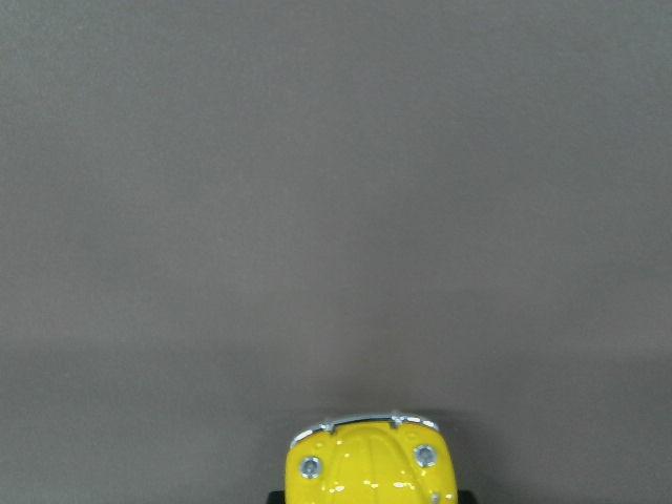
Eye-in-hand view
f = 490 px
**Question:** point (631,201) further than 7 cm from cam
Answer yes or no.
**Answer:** Yes.

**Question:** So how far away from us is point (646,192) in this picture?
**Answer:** 15.9 cm.

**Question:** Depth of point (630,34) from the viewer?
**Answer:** 14.9 cm.

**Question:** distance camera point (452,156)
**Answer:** 15.4 cm.

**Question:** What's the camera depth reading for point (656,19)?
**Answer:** 14.8 cm.

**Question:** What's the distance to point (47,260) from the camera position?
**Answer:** 15.5 cm.

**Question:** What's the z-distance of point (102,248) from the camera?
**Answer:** 15.5 cm.

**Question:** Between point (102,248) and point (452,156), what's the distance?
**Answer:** 11.5 cm.

